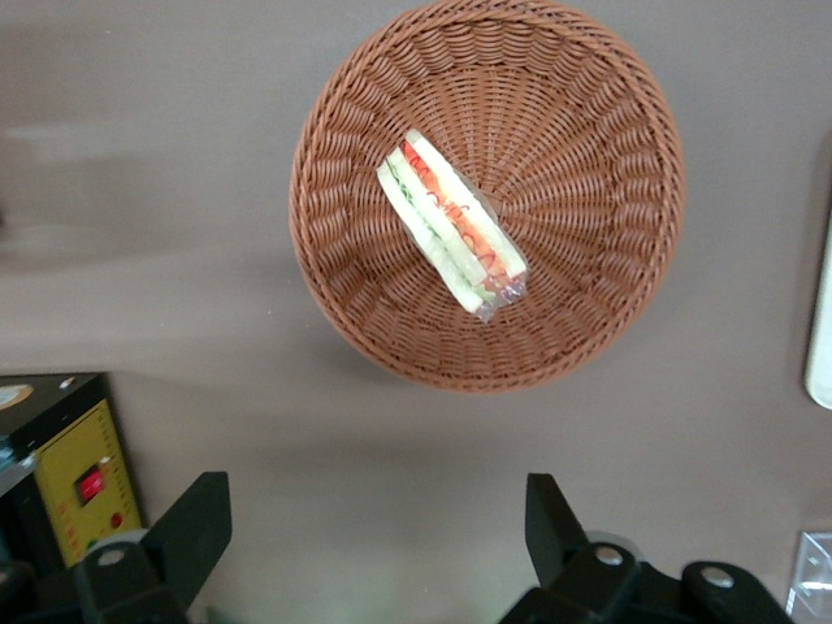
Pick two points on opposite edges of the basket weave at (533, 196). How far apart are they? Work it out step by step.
True size: about 28.8 cm
Opposite edges: (290, 196), (683, 196)
Size in pixels = 683 - 290 = 393 px
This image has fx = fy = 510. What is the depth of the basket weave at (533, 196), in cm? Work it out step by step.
Depth = focal length * true size / size in pixels = 510 * 28.8 / 393 = 37.4 cm
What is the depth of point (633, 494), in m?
0.517
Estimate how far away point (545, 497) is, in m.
0.129
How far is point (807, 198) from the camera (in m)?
0.419
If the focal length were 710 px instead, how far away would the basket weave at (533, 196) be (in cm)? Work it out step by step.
Depth = focal length * true size / size in pixels = 710 * 28.8 / 393 = 52.0 cm
